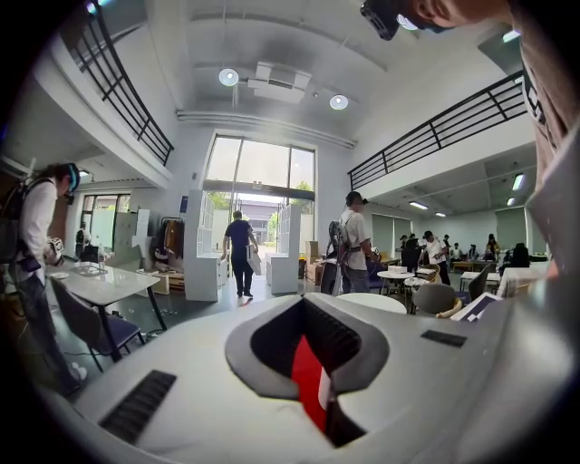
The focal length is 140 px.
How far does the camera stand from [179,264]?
2181 mm

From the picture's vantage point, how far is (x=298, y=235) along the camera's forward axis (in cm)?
244.3

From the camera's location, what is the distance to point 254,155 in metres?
3.160

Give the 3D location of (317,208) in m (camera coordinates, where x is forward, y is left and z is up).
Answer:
(3.388, -0.560, 0.528)

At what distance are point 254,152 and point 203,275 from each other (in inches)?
119.16

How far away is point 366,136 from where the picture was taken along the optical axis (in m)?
3.041

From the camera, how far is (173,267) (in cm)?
211.3

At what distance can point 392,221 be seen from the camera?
13.555ft

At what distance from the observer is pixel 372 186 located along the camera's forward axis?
304.8 centimetres

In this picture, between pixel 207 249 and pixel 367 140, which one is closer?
pixel 207 249

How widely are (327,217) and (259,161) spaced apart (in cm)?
226.0

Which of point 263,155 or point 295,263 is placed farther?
point 263,155

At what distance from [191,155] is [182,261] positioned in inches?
93.30

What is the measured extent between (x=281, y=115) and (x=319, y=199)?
2460 millimetres

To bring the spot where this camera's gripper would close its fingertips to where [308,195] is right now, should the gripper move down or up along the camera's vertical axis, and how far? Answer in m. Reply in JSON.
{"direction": "up", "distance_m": 0.963}

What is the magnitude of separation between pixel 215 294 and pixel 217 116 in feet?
12.534

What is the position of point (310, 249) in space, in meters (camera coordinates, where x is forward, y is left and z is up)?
(3.072, -0.342, -0.453)

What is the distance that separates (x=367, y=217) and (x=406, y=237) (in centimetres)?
162.9

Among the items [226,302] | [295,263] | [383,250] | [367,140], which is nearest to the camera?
[226,302]

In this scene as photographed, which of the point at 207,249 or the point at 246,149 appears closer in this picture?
the point at 207,249

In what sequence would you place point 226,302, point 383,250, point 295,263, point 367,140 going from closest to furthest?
1. point 226,302
2. point 295,263
3. point 367,140
4. point 383,250

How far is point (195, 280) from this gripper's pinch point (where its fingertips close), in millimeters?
2309

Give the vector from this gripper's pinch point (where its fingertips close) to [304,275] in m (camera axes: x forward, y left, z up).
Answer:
(2.967, -0.214, -1.000)

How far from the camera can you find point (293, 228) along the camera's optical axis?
242.2 centimetres

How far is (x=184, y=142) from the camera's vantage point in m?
2.398

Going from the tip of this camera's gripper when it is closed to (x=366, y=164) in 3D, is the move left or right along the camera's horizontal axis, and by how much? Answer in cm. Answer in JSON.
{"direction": "right", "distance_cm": 189.6}

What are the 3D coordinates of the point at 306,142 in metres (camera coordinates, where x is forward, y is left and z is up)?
(3.369, -0.311, 2.389)
